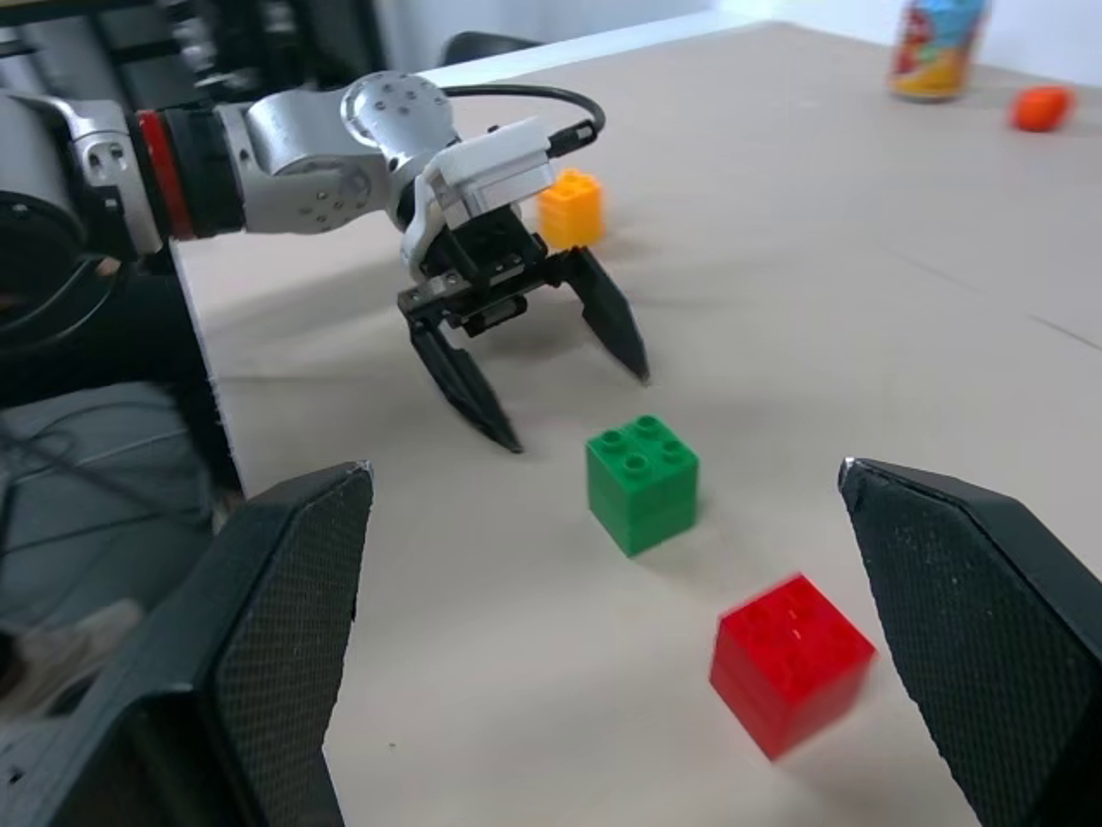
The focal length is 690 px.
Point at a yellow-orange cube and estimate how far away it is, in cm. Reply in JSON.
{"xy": [572, 223], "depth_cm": 41.4}
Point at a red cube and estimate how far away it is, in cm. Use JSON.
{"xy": [789, 664], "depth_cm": 17.5}
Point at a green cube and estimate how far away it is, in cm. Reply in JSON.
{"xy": [641, 469], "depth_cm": 23.1}
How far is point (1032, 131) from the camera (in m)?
0.53
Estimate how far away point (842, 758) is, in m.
0.19
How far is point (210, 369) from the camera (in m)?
0.37
